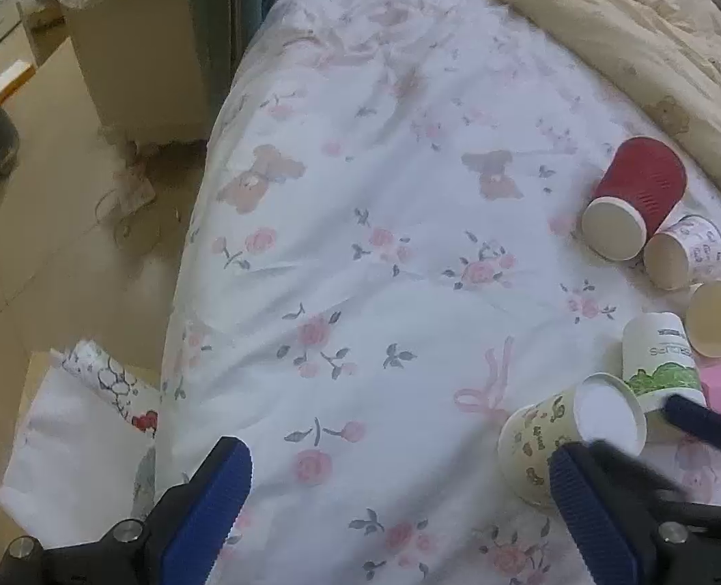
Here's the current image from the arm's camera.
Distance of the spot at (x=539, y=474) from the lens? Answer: ~20.3 cm.
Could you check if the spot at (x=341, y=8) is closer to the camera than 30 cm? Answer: No.
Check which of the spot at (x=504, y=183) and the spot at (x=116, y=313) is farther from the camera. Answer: The spot at (x=116, y=313).
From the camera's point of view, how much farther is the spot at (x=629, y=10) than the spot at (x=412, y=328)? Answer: ~26.7 cm.
